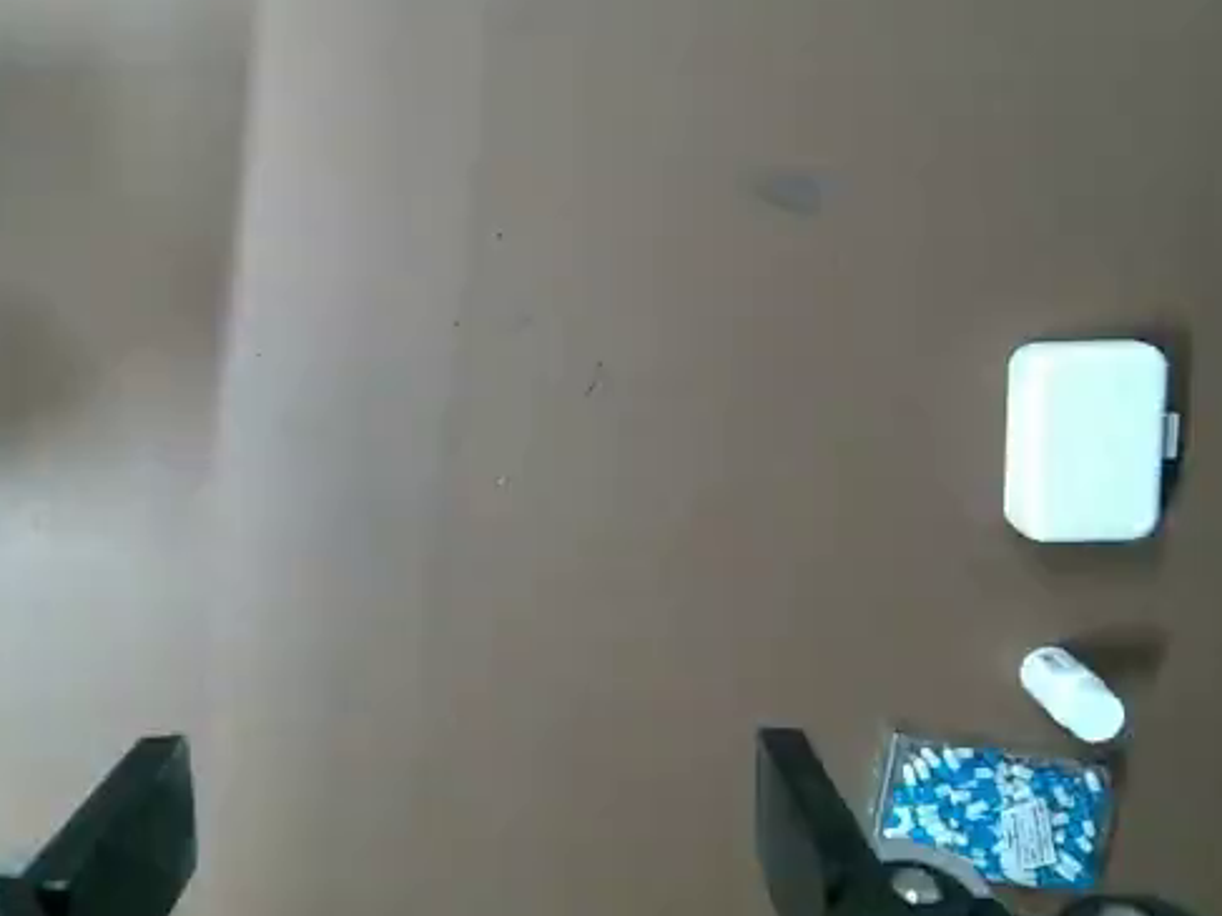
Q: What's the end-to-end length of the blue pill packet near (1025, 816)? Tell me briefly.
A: The actual length of the blue pill packet near (1025, 816) is close to 140 millimetres.
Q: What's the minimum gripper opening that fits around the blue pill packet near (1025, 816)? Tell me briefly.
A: The physical width of the blue pill packet near (1025, 816) comes out to 77 millimetres.
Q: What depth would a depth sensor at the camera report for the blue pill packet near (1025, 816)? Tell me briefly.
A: The depth of the blue pill packet near (1025, 816) is 573 millimetres.
